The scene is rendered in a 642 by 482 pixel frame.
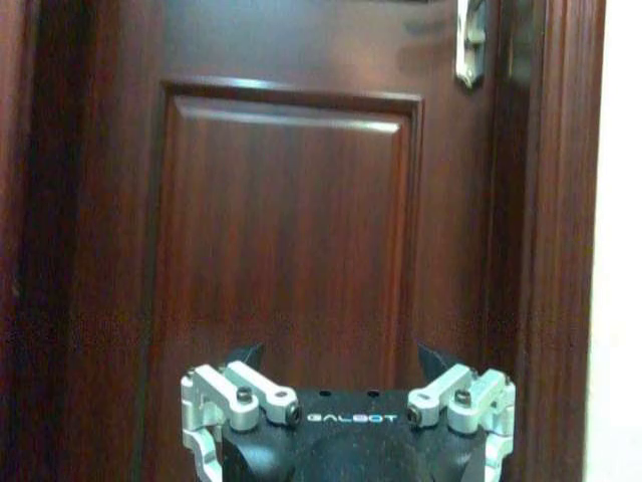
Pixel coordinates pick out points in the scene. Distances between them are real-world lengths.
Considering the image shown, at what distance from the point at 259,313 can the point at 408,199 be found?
290 millimetres

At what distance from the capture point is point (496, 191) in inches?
20.15

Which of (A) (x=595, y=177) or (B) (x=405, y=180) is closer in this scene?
(A) (x=595, y=177)

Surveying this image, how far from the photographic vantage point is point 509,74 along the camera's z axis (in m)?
0.495

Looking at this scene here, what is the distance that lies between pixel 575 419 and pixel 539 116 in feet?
0.952

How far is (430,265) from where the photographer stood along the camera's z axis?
537 millimetres

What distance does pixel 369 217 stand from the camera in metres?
0.545

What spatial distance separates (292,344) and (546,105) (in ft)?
1.482

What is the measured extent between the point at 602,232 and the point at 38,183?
0.799 metres

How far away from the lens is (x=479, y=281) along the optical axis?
52.9 cm

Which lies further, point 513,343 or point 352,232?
point 352,232

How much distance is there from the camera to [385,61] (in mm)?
543

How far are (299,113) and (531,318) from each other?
16.24 inches

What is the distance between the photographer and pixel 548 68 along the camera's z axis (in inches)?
16.64

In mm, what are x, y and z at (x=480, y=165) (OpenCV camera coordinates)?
(254, -98, 533)

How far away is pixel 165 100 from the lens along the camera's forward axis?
55.7cm

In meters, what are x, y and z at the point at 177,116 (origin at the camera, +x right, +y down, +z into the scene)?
(-0.259, -0.166, 0.559)

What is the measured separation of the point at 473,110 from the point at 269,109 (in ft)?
1.120

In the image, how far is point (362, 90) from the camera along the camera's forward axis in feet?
1.785

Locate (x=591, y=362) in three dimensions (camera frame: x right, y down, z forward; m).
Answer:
(0.349, 0.116, 0.426)

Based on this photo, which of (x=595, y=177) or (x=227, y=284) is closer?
(x=595, y=177)
